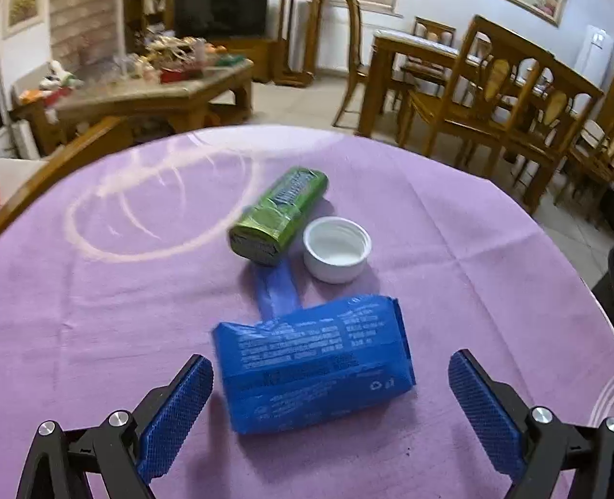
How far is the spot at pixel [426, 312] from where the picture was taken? 0.141 m
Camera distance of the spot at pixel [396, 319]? 0.112 m
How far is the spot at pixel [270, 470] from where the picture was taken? 0.088 m
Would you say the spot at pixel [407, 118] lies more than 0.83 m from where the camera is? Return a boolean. true
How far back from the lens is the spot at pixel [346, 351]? 0.100 m
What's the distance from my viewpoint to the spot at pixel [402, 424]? 0.102 m
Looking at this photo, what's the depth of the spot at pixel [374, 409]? 0.107 m
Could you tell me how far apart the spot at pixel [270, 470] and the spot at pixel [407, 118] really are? 1.927 m
